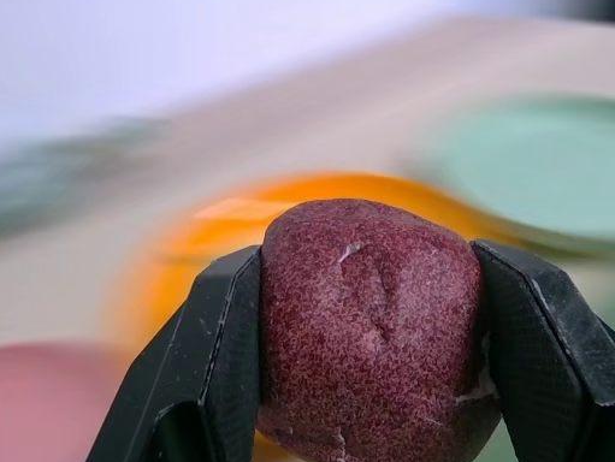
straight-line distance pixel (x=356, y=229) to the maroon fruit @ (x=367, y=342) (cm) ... 2.3
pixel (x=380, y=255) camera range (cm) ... 8.8
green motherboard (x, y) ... Not in this picture
